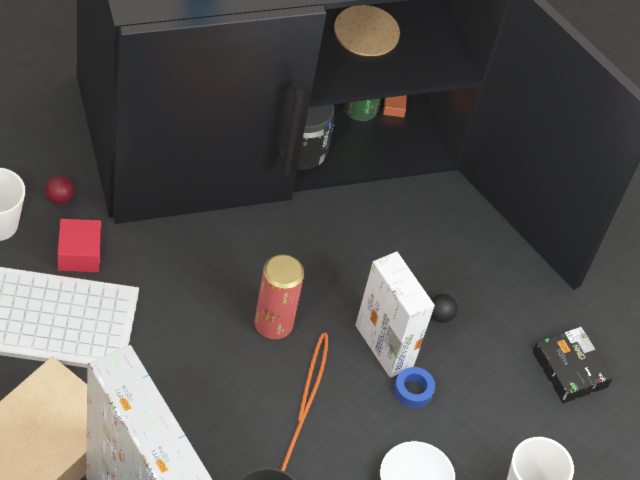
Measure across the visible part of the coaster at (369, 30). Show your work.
True size ≈ 9.2 cm
Edges: (334, 30), (399, 30)
Size in the image = 399 − 334 = 65 px
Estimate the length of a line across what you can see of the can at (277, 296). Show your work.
True size ≈ 5.2 cm
Edges: (259, 293), (298, 300)
Size in the image = √((298 − 259)² + (300 − 293)²) = 40 px
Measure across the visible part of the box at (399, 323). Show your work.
True size ≈ 12.4 cm
Edges: (369, 276), (418, 351)
Size in the image = √((418 − 369)² + (351 − 276)²) = 90 px
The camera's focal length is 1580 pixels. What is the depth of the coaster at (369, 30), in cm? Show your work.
Distance = focal length × true size ÷ size in the image = 1580 × 9.2 ÷ 65 = 223.6 cm
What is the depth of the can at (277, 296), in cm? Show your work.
Distance = focal length × true size ÷ size in the image = 1580 × 5.2 ÷ 40 = 205.4 cm
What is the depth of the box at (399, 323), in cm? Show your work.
Distance = focal length × true size ÷ size in the image = 1580 × 12.4 ÷ 90 = 217.7 cm
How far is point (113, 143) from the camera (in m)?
2.08
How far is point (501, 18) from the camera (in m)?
2.08
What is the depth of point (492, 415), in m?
2.11
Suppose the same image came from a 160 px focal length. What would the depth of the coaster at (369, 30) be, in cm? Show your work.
Distance = focal length × true size ÷ size in the image = 160 × 9.2 ÷ 65 = 22.6 cm
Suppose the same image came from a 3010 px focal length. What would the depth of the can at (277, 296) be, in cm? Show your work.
Distance = focal length × true size ÷ size in the image = 3010 × 5.2 ÷ 40 = 391.3 cm
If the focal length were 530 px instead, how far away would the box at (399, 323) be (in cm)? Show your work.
Distance = focal length × true size ÷ size in the image = 530 × 12.4 ÷ 90 = 73.0 cm
